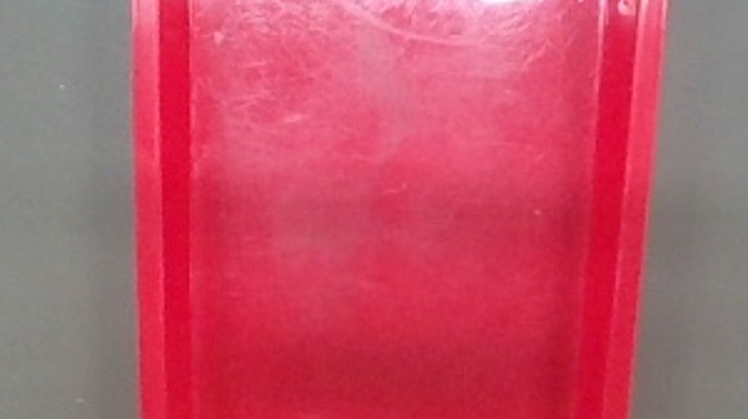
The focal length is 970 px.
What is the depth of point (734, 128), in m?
0.519
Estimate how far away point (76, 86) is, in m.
0.512
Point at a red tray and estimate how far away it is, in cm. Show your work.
Pixel: (397, 98)
Edge pixels: (138, 210), (644, 226)
Span in the image = sqrt((644 - 138)^2 + (226 - 210)^2) = 506 px
True span ≈ 26.3 cm
Distance from the camera = focal length * true span / span in the image = 970 * 26.3 / 506 = 50.4 cm
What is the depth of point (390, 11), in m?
0.502
